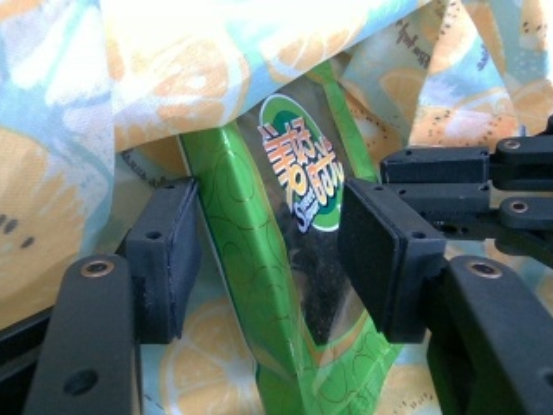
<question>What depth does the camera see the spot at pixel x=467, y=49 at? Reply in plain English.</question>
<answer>It's roughly 0.149 meters from the lens.</answer>
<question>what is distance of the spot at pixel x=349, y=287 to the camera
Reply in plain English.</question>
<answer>Approximately 0.115 meters.</answer>
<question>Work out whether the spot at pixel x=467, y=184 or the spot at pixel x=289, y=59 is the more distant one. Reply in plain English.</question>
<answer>The spot at pixel x=467, y=184, by depth.</answer>
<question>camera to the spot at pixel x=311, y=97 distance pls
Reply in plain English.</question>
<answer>About 0.147 meters from the camera.</answer>
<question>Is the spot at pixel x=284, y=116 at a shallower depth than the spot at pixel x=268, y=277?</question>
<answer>no</answer>
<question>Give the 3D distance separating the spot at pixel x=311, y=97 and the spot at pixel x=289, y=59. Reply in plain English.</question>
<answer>Straight line: 0.043 meters.</answer>
